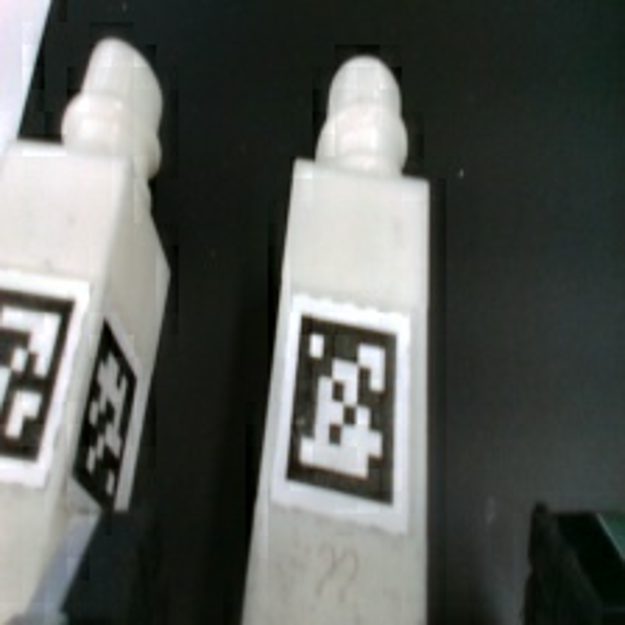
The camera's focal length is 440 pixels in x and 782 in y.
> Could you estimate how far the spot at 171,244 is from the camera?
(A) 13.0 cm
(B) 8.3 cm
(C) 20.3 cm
(A)
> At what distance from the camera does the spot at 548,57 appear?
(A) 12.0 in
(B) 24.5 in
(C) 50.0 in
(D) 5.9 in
(D)
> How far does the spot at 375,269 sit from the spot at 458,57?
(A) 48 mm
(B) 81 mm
(B)
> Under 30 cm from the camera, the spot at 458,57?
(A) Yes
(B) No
(A)
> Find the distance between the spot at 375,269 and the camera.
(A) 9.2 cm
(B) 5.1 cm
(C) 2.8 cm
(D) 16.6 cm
(A)
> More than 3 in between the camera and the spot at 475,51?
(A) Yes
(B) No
(A)
